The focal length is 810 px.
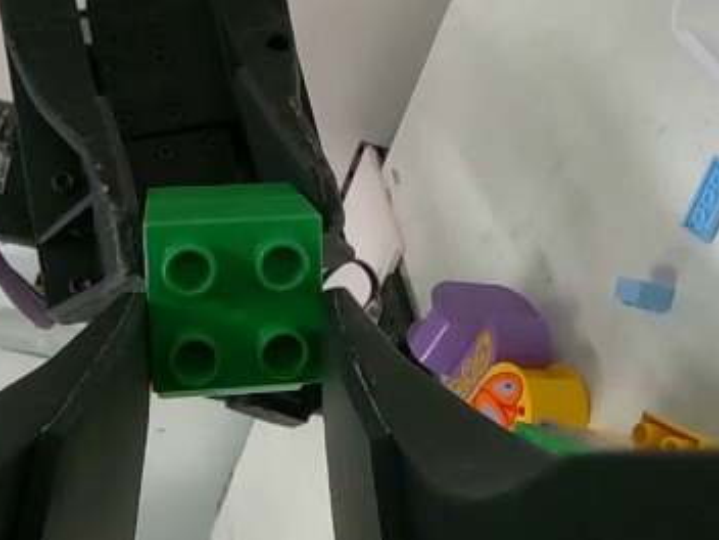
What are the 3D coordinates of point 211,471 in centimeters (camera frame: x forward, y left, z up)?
(113.0, 20.7, -27.8)

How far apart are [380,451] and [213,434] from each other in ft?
3.452

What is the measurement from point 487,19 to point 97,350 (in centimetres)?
54.0

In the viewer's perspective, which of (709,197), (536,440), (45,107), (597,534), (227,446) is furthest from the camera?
(227,446)

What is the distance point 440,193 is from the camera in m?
0.607

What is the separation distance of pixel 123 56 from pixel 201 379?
0.449 feet

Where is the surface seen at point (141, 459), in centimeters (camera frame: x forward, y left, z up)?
(12.8, 3.5, -3.0)

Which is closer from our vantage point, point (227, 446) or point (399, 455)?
point (399, 455)

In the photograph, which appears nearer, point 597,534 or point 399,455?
point 597,534

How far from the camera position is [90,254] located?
221 millimetres

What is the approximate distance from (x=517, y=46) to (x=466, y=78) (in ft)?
0.257

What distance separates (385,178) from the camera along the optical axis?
73.8 cm

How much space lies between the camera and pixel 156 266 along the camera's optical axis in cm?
14.0

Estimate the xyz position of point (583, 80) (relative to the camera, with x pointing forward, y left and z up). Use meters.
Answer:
(0.445, -0.120, 0.103)

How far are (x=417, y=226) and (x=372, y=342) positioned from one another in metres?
0.524

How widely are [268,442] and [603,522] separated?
94.3cm

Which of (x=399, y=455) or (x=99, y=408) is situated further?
(x=99, y=408)

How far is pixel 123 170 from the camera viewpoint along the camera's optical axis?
0.580 ft

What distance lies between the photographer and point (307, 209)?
5.81 inches

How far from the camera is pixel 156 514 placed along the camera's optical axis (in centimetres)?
116.3

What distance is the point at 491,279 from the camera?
498 millimetres

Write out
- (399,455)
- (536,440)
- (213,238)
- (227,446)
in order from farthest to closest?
(227,446), (536,440), (213,238), (399,455)

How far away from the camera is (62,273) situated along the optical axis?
220mm
